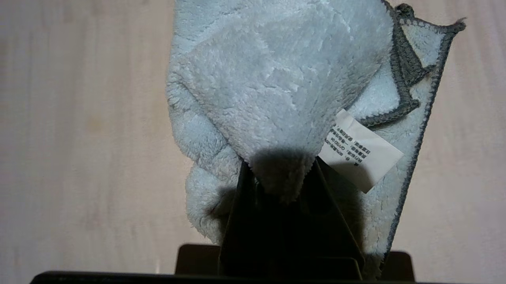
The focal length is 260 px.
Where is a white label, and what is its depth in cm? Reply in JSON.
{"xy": [357, 153], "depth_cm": 11.5}
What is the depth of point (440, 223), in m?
0.123
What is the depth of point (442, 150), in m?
0.127
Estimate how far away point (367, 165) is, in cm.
11.6
